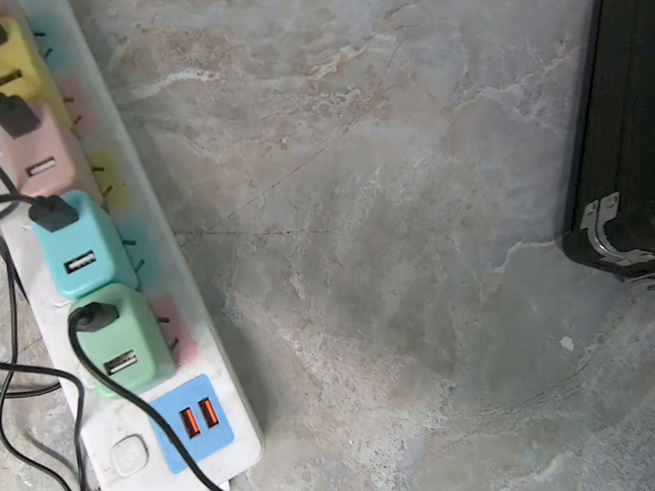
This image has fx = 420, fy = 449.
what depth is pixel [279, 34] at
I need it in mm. 294
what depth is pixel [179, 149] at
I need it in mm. 258
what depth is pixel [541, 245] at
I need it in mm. 297
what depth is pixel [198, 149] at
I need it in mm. 260
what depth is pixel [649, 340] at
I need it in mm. 295
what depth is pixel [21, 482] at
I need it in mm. 187
